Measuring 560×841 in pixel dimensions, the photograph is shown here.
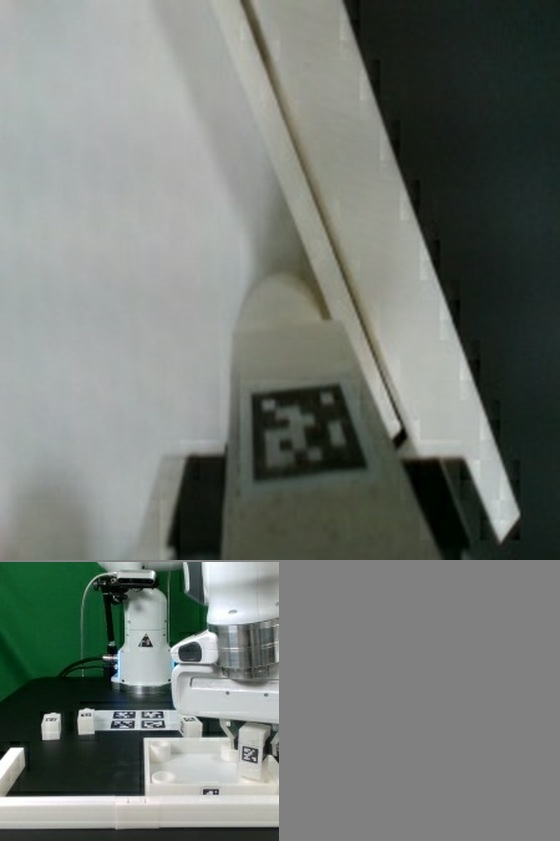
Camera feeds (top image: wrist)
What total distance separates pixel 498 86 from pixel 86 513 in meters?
0.171

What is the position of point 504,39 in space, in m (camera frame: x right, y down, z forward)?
(0.077, -0.047, 0.139)

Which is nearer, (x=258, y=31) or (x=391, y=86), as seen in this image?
(x=258, y=31)

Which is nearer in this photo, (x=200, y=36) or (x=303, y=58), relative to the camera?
(x=303, y=58)

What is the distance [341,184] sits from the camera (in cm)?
11.1

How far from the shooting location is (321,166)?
4.34 inches

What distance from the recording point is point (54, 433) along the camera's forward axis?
139 mm

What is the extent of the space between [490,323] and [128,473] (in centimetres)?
13.7

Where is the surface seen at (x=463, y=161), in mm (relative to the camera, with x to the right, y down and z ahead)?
(64, -23, 142)

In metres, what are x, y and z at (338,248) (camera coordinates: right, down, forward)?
(0.016, -0.004, 0.114)

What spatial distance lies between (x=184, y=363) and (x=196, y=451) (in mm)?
19

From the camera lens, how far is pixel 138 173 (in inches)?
5.22

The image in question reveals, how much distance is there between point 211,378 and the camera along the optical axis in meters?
0.141

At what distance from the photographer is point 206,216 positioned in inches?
5.33

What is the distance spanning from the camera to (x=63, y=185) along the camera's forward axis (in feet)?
0.431

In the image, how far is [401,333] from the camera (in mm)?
117

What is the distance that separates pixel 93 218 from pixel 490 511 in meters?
0.140

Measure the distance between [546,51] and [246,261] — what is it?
0.114 meters

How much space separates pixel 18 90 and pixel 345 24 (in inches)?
4.11

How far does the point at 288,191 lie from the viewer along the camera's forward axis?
112mm
